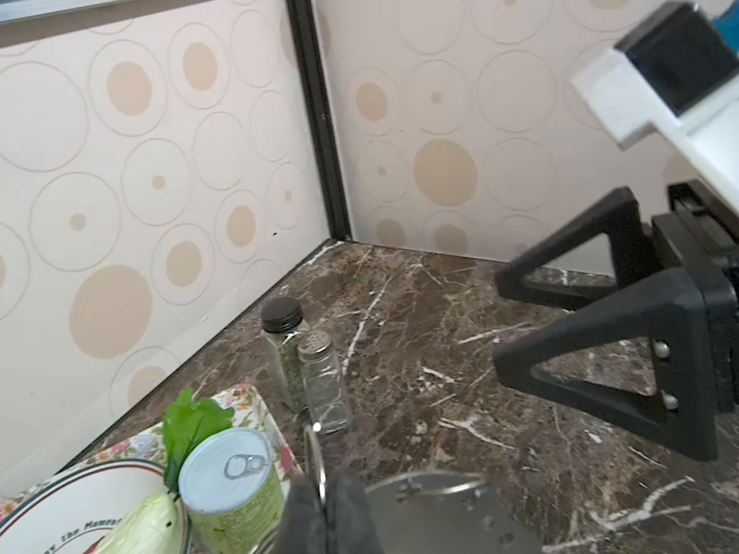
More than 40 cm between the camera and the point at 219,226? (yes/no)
yes
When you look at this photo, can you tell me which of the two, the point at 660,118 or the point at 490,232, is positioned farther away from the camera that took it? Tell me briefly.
Probably the point at 490,232.
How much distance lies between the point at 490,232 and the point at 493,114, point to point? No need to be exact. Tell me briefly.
Around 17 cm.
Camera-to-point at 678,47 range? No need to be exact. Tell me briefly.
Roughly 18 cm.
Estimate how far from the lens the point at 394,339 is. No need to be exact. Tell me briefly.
61 cm or so.
